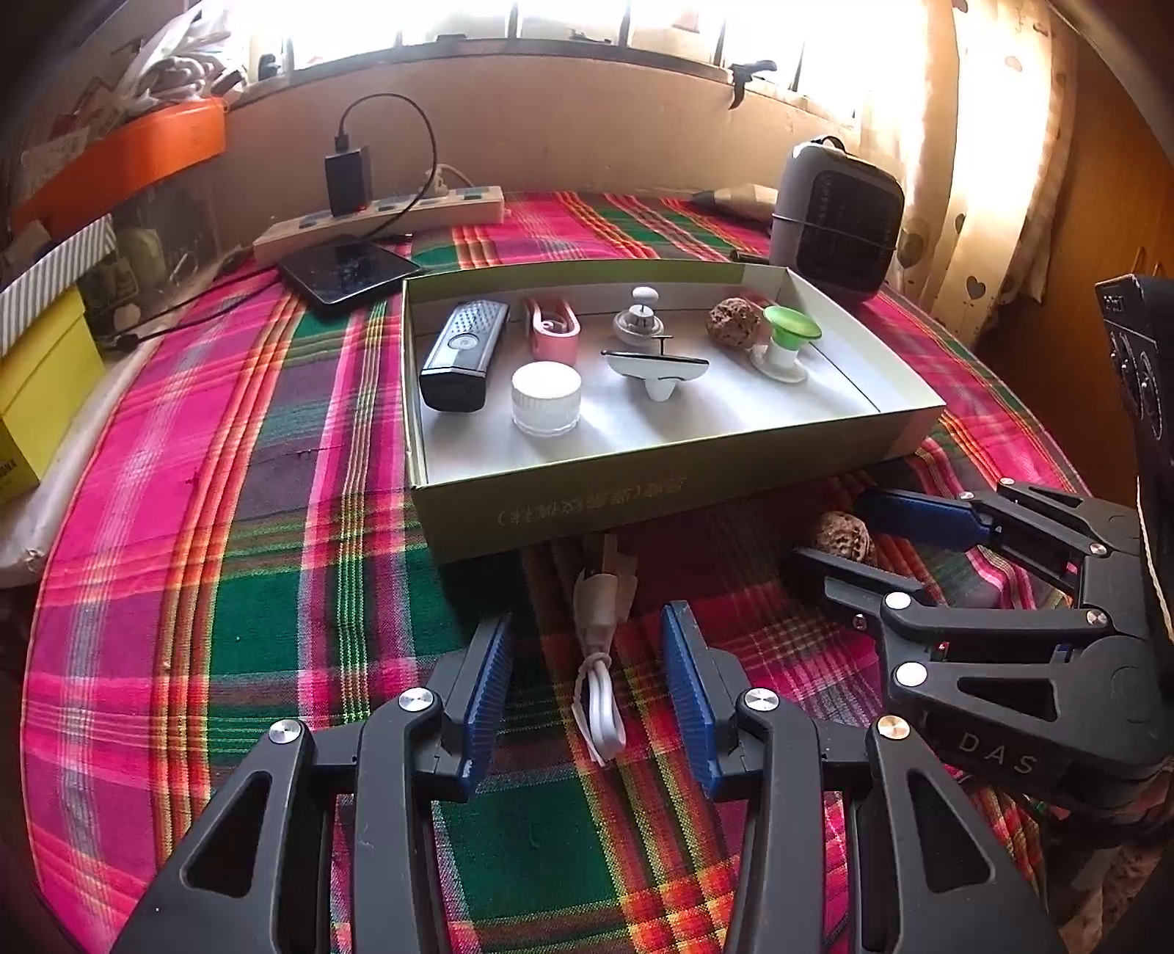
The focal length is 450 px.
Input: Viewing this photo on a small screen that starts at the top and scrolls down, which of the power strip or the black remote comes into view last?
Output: The black remote.
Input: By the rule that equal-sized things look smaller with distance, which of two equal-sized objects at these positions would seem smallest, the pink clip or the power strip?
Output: The power strip.
